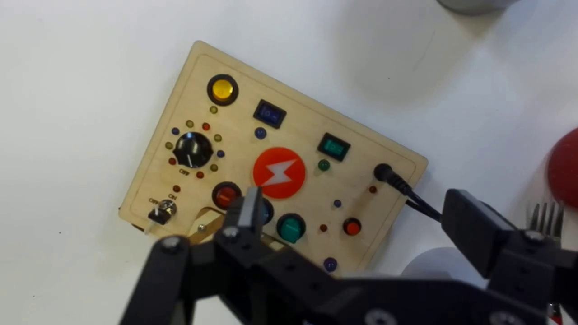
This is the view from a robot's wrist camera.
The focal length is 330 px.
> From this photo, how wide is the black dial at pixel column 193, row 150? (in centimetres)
approximately 3 centimetres
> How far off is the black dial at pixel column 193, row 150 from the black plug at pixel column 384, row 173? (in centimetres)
approximately 14 centimetres
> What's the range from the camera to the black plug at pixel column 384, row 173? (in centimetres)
approximately 24 centimetres
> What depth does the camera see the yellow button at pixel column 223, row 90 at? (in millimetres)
approximately 238 millimetres
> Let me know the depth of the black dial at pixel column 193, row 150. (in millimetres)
approximately 240 millimetres
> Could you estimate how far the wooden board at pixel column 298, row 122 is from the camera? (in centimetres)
approximately 24 centimetres
